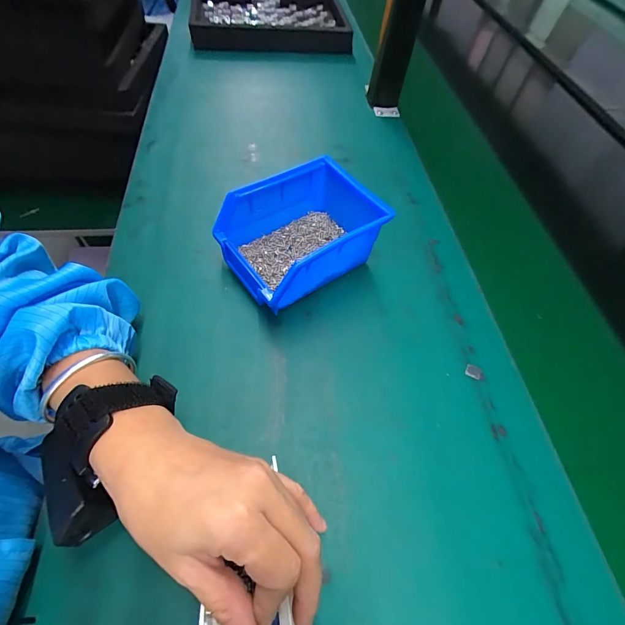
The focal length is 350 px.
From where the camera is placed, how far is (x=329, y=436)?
0.923ft

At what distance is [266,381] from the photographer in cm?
30.4

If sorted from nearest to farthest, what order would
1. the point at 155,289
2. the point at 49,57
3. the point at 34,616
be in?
the point at 34,616, the point at 155,289, the point at 49,57

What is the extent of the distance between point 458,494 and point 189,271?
31.9cm

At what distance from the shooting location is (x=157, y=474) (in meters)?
0.178

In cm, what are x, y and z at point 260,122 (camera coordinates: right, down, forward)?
(-7.7, -28.3, 51.7)

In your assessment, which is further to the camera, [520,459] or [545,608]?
[520,459]

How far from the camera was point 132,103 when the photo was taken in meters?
0.564

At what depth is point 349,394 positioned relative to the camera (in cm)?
30.6

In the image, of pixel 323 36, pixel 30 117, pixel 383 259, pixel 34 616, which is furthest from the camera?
pixel 323 36

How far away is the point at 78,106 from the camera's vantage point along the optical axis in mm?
540

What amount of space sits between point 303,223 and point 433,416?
24.0cm

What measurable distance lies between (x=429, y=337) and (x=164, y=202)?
0.331m

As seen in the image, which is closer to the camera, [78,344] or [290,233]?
[78,344]

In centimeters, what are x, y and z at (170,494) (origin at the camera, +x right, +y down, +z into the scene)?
(-6.9, 8.8, 16.8)

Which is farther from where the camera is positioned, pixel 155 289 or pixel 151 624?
pixel 155 289

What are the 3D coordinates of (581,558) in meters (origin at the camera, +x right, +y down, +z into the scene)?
(0.189, 0.173, 0.244)

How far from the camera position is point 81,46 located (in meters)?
0.457

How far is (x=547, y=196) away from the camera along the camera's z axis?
1724 mm

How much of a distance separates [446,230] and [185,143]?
0.361 metres

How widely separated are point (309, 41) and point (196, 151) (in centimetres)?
41.4

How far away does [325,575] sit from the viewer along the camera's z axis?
0.749 feet

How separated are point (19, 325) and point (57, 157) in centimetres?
55.7
